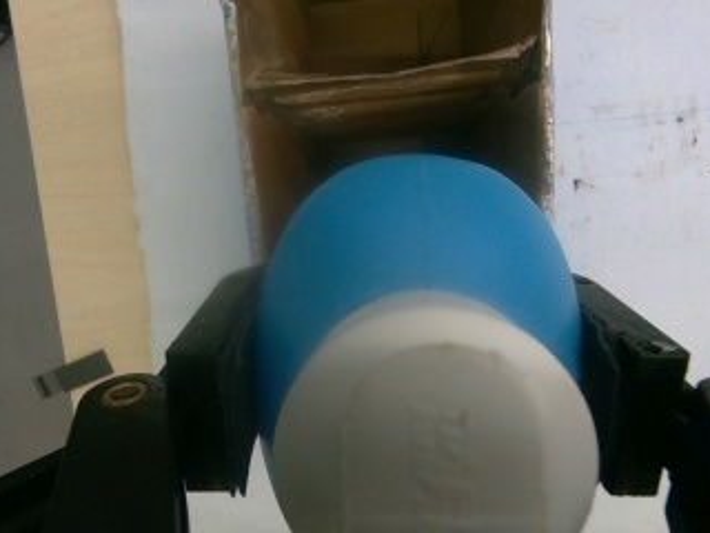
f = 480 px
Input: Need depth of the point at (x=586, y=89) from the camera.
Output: 12 inches.
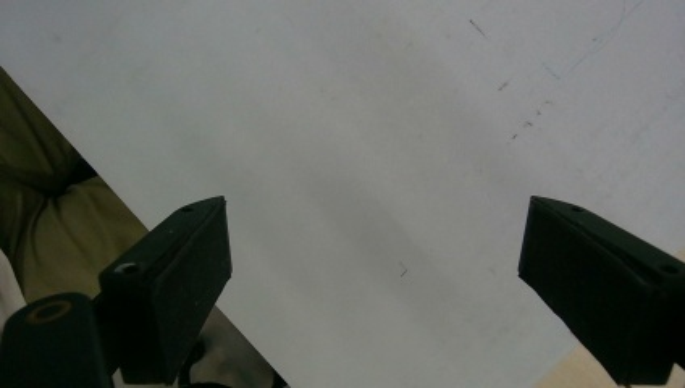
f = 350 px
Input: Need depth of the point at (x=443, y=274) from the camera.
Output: 8 inches.
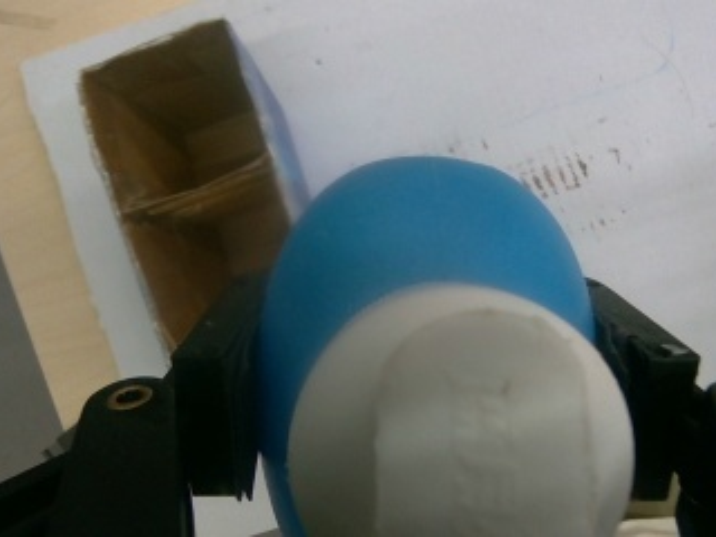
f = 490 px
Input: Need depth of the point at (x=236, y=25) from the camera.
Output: 18 inches.
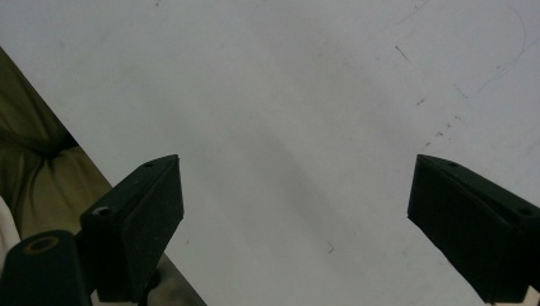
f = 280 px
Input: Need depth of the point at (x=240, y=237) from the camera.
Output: 8 inches.
